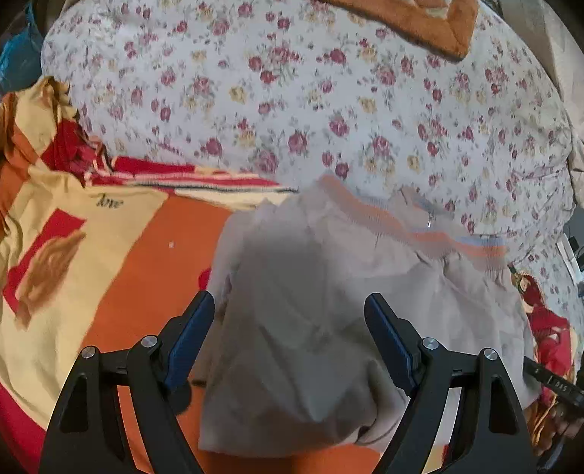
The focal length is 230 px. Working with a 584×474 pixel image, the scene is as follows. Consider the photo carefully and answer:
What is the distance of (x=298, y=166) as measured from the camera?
0.30 m

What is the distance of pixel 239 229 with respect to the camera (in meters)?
0.21

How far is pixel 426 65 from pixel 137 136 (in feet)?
1.49

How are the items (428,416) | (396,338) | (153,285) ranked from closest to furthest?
(428,416) → (396,338) → (153,285)

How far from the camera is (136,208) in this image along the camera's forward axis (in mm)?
233

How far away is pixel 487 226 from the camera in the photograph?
12.74 inches

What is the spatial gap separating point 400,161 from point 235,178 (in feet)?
0.74

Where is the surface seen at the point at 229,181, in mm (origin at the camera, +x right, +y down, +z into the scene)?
(-81, -72, 290)

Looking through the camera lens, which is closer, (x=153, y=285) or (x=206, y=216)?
(x=153, y=285)

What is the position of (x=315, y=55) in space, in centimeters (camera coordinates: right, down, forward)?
(3.3, -24.8, 24.7)

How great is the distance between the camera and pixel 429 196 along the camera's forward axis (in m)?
0.31

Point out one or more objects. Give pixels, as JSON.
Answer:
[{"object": "orange checked cushion", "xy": [423, 17]}, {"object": "pale grey jacket", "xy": [329, 255]}]

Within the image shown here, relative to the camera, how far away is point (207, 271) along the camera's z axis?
205mm

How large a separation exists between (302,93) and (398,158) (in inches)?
6.14

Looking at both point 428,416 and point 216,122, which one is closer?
point 428,416

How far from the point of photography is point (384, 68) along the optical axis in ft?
0.82

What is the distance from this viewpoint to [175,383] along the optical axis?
6.1cm

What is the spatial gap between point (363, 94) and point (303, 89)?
83 millimetres
